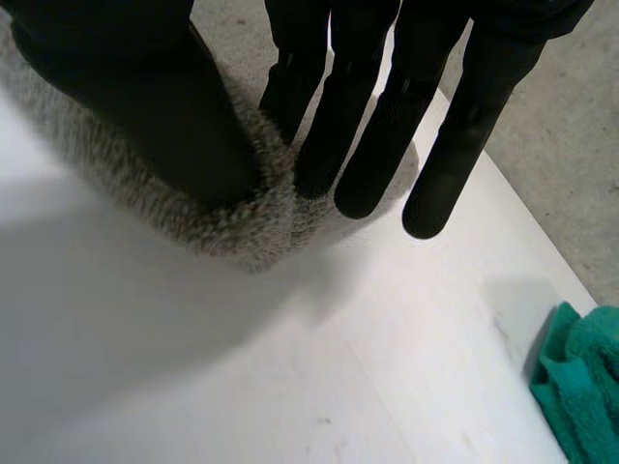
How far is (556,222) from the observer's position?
581 mm

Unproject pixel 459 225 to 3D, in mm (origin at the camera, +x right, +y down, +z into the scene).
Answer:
(137, -3, 339)

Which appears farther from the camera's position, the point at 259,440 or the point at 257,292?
the point at 257,292

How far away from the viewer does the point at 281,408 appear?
0.441 ft

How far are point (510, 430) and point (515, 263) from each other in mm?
213

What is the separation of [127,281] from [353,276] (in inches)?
4.49

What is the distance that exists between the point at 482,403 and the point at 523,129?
50.0cm

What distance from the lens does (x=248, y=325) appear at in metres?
0.14

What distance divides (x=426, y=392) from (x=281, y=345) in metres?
0.09

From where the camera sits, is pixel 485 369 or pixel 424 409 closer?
pixel 424 409

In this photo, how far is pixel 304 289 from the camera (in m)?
0.17

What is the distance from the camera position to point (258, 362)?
0.14 meters

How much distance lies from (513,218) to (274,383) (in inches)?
17.87

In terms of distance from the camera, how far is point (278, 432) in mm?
129

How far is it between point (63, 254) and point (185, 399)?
57mm

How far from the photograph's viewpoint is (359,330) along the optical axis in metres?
0.18

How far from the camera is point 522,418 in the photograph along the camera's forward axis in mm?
238

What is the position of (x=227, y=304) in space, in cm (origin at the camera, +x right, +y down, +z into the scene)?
(-2.9, 2.8, 14.2)

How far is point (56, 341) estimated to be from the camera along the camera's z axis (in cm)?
10.2

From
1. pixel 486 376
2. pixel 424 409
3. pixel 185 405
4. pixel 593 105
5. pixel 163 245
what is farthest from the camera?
pixel 593 105

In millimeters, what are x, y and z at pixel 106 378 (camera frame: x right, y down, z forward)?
(-55, 42, 105)

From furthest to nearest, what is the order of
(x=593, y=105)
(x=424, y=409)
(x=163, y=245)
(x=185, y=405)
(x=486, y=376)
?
(x=593, y=105)
(x=486, y=376)
(x=424, y=409)
(x=163, y=245)
(x=185, y=405)

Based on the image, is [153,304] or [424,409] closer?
[153,304]
